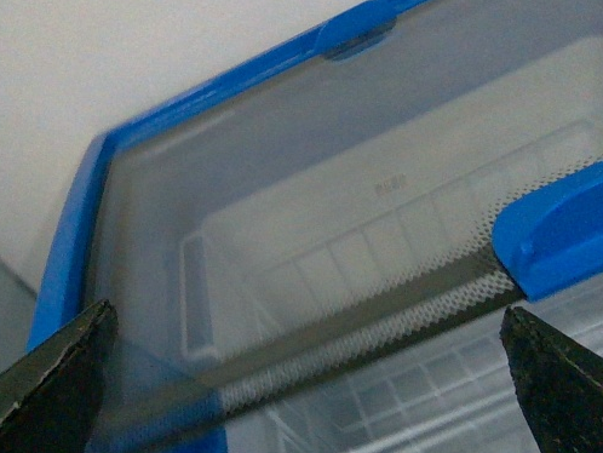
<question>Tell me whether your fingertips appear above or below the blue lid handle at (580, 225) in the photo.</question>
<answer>below</answer>
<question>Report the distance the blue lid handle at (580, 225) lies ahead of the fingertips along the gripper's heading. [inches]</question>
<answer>~2.7 in</answer>
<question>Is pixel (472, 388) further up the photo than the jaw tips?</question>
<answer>no</answer>
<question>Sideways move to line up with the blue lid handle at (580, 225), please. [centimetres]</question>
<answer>right by 10.4 cm</answer>
